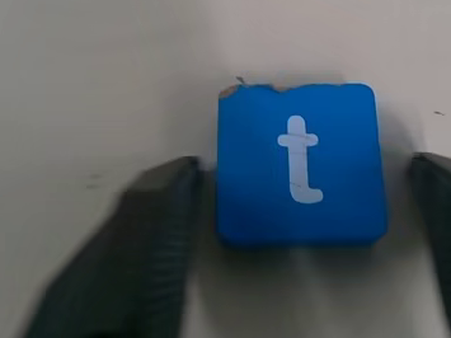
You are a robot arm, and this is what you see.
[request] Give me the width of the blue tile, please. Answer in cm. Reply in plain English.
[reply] The width of the blue tile is 3.1 cm.
